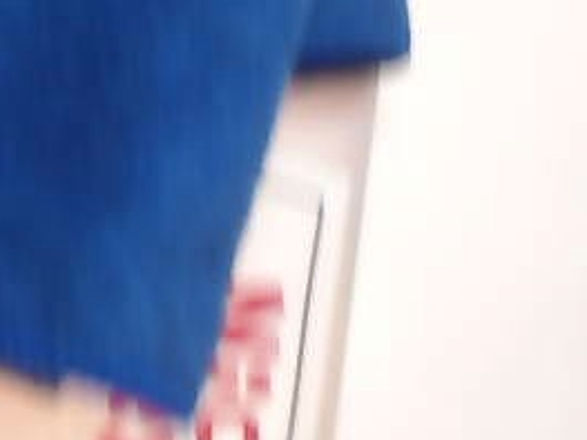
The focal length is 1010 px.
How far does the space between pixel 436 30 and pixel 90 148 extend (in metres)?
0.139

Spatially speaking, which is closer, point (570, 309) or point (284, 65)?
point (284, 65)

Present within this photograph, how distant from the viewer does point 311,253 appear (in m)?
0.230

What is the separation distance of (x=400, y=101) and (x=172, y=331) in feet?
0.420

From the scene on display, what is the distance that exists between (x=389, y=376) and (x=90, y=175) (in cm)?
12.0

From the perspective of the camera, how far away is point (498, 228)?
0.912 ft

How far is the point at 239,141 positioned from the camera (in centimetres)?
17.2

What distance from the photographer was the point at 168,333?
15.8 centimetres

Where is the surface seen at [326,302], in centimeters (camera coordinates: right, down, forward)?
(0.7, 1.8, 23.0)

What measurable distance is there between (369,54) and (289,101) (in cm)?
2.1

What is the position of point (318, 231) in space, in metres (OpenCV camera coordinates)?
(0.005, 0.002, 0.232)

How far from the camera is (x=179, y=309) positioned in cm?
16.1

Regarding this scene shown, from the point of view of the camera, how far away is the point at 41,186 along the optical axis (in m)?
0.161

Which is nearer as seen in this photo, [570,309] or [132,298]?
[132,298]

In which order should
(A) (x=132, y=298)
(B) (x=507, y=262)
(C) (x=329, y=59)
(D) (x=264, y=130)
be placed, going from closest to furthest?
(A) (x=132, y=298) < (D) (x=264, y=130) < (C) (x=329, y=59) < (B) (x=507, y=262)

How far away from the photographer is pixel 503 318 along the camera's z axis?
27.5 centimetres

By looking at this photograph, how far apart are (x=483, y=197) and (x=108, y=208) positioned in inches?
5.60

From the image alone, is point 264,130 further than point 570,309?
No

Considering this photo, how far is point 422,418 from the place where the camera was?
0.261 meters

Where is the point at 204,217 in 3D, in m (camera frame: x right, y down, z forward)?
(-0.015, 0.000, 0.166)

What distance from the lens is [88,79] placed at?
17.0 centimetres

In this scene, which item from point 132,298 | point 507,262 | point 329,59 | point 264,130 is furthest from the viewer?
point 507,262
